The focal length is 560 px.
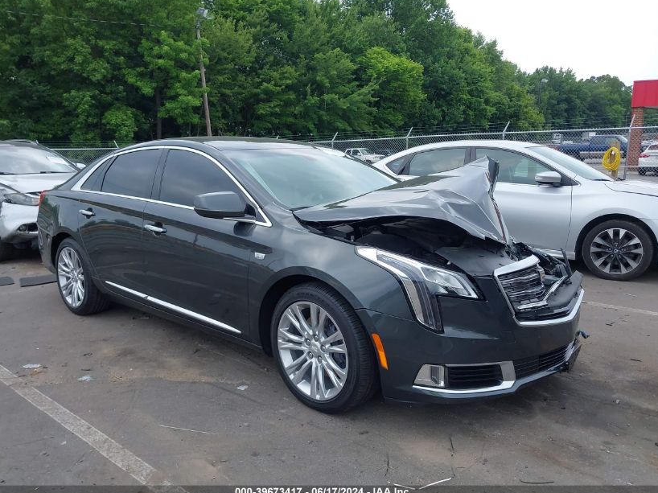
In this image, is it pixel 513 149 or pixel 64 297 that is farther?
pixel 513 149

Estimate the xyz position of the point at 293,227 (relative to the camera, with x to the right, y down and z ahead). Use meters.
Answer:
(-0.21, -0.12, 3.34)

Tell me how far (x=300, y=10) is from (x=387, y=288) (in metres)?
43.9

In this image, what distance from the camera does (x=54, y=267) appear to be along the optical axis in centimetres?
534

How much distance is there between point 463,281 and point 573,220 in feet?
13.1

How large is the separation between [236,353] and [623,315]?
135 inches

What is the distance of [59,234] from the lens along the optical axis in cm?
515

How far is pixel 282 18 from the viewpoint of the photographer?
1586 inches

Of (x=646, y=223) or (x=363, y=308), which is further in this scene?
(x=646, y=223)

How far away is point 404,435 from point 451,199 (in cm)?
135

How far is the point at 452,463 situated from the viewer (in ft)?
9.01

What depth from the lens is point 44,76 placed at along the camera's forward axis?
99.3ft

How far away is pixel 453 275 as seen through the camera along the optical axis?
2.91 meters

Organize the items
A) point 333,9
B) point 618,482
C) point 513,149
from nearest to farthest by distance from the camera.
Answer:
1. point 618,482
2. point 513,149
3. point 333,9

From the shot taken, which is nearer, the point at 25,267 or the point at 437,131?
the point at 25,267

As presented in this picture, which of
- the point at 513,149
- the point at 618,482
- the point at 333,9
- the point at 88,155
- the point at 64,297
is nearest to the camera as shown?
the point at 618,482

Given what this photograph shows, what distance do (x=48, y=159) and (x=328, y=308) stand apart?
7360mm

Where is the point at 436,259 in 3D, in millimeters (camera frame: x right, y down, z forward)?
(584, 70, 3030)

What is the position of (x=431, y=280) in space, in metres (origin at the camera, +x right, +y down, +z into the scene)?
(0.53, 0.17, 2.87)

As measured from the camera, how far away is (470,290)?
9.45ft

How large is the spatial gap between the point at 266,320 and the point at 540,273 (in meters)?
1.67

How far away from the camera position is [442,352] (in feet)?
9.16

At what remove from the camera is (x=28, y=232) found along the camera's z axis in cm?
723
